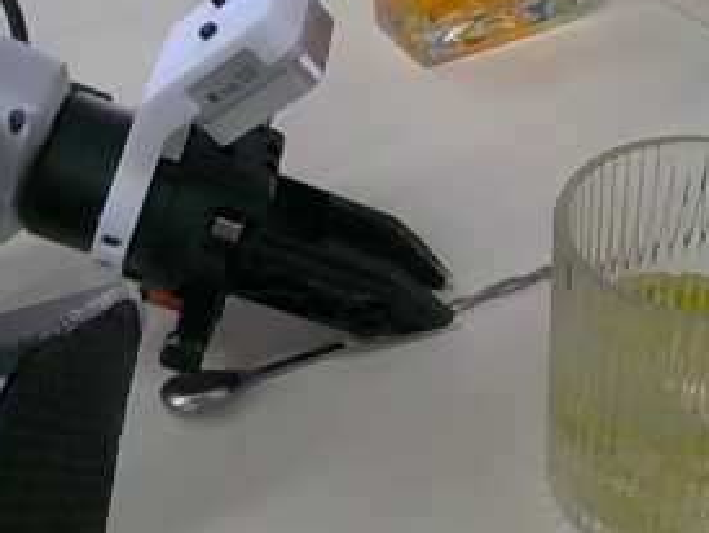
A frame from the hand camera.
Question: depth of the spot at (x=479, y=14)
[A] 28.8 centimeters
[B] 46.3 centimeters
[C] 74.4 centimeters
Answer: B

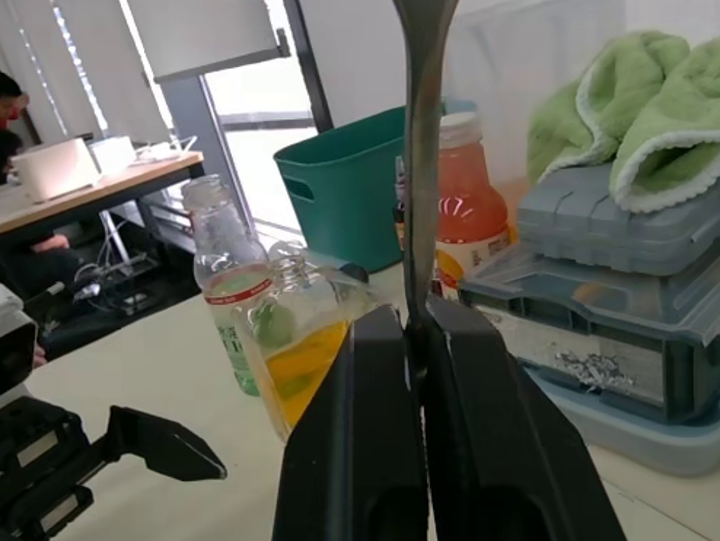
Question: depth of the spot at (x=293, y=180)
[A] 70.3 centimeters
[B] 128.1 centimeters
[C] 233.7 centimeters
Answer: A

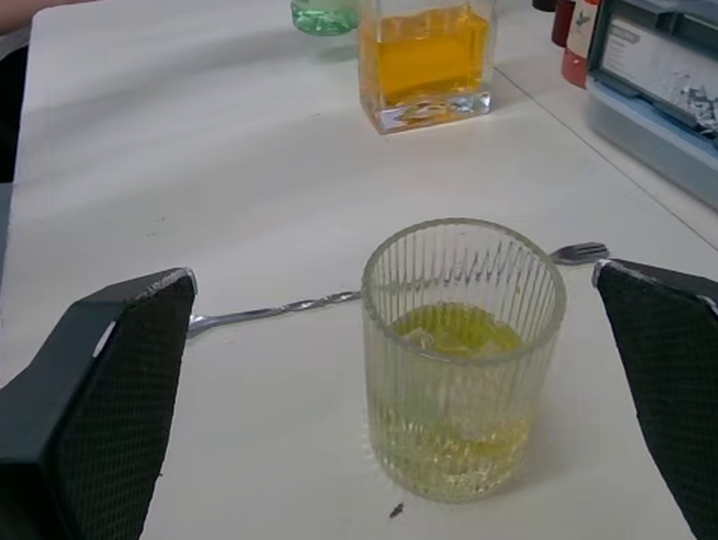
Question: depth of the spot at (x=307, y=434)
[A] 54.9 centimeters
[B] 26.1 centimeters
Answer: B

